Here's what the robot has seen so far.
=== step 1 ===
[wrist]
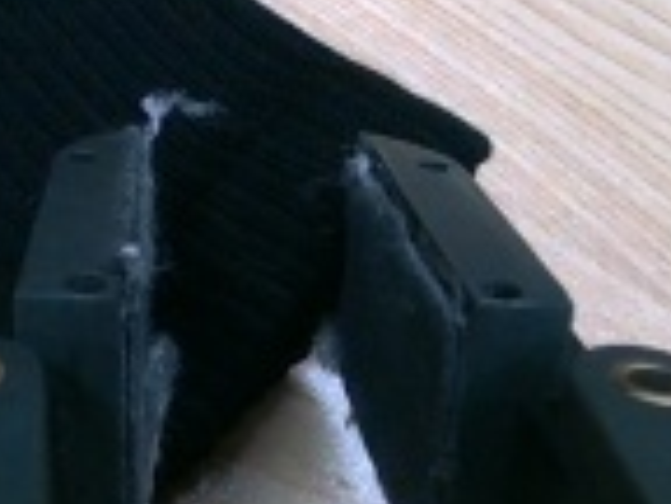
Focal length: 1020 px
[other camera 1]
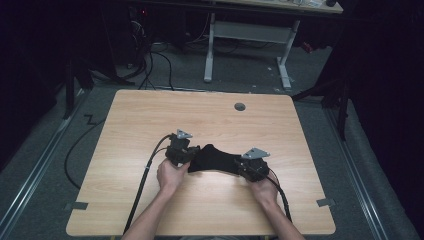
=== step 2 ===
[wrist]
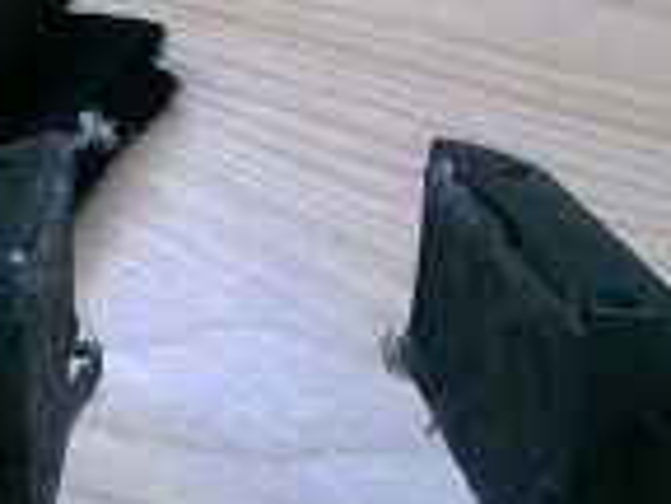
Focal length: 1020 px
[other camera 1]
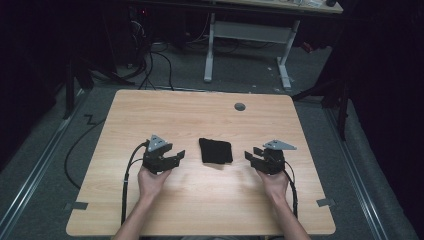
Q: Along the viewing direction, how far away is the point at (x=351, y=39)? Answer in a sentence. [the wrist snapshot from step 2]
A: The scene depth at the point at (x=351, y=39) is 8.3 inches.
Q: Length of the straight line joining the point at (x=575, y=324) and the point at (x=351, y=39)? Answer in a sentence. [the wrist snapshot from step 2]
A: Going straight from the point at (x=575, y=324) to the point at (x=351, y=39) covers 5.7 inches.
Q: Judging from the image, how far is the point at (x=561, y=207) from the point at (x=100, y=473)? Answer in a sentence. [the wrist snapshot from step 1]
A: The point at (x=561, y=207) and the point at (x=100, y=473) are 3.3 inches apart.
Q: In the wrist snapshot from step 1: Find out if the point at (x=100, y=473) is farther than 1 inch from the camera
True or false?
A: true
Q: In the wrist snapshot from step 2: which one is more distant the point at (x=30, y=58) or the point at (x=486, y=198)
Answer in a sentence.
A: Of the point at (x=30, y=58) and the point at (x=486, y=198), the more remote from the camera is the point at (x=30, y=58).
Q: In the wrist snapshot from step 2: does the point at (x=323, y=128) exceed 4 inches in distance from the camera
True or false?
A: true
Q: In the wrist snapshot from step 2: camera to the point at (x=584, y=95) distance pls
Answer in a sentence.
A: From the lens, the point at (x=584, y=95) is about 8.0 inches away.
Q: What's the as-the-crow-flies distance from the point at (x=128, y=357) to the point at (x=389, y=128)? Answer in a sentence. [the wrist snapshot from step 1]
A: The 3D distance between the point at (x=128, y=357) and the point at (x=389, y=128) comes to 2.1 inches.
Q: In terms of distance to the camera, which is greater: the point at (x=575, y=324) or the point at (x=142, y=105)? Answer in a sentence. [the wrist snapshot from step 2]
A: Given the point at (x=575, y=324) and the point at (x=142, y=105), the farther one from the lens is the point at (x=142, y=105).
